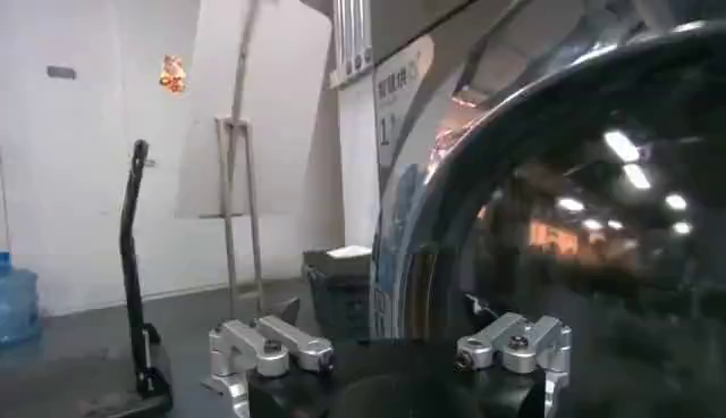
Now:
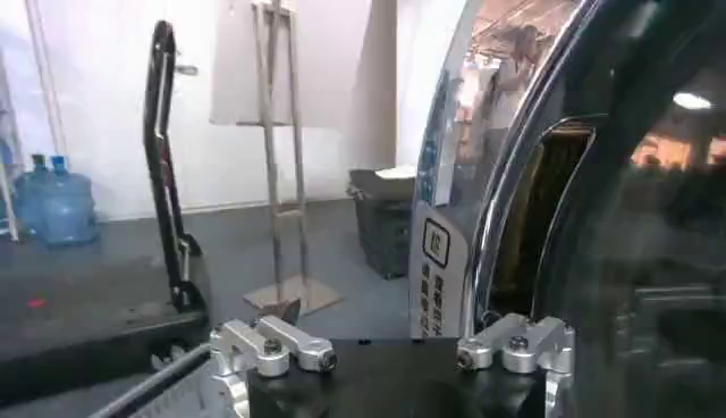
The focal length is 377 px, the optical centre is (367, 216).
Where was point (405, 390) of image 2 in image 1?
on the gripper
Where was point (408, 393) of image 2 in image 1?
on the gripper
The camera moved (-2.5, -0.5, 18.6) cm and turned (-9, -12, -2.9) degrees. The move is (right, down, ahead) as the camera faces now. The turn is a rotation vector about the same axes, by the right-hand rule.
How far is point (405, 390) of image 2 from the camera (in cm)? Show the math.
In image 1: it moves with the camera, so can't triangulate
Estimated depth ≈ 11.7 cm
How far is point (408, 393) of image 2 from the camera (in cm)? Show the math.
In image 1: it moves with the camera, so can't triangulate
Estimated depth ≈ 11.5 cm
